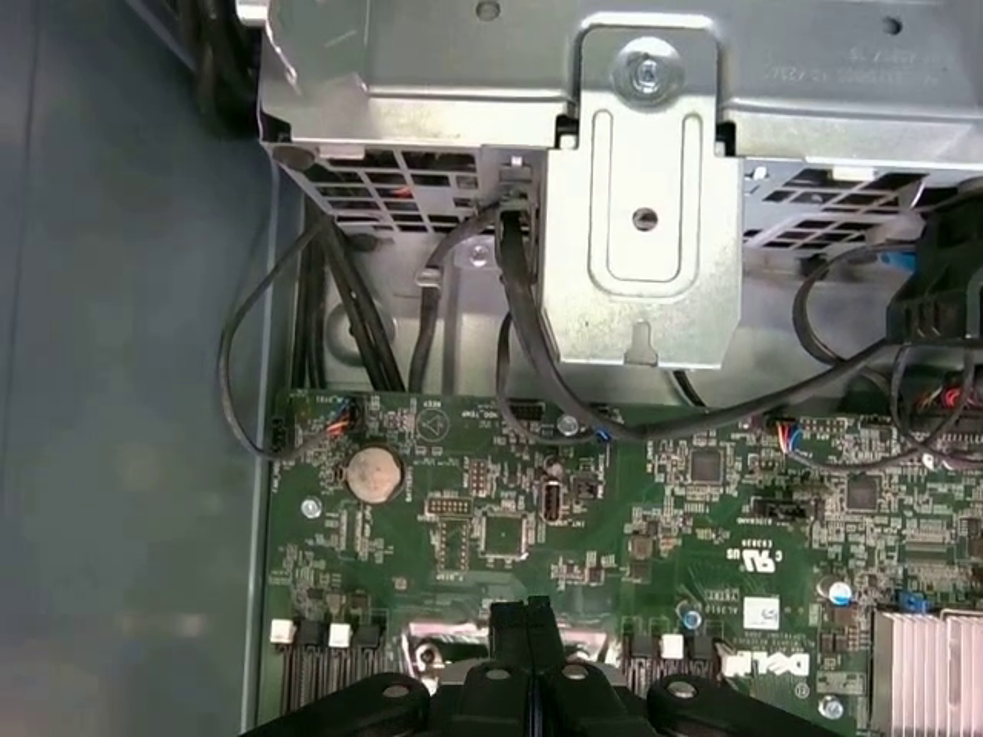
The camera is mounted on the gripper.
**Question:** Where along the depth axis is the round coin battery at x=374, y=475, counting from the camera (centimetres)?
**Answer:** approximately 22.2 cm

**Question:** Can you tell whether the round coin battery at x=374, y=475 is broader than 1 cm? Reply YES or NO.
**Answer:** YES

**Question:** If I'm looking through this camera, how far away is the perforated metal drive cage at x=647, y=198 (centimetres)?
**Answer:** approximately 14.7 cm

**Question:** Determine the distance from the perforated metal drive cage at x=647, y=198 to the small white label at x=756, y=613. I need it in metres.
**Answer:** approximately 0.163 m

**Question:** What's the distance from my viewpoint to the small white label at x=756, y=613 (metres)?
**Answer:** approximately 0.223 m

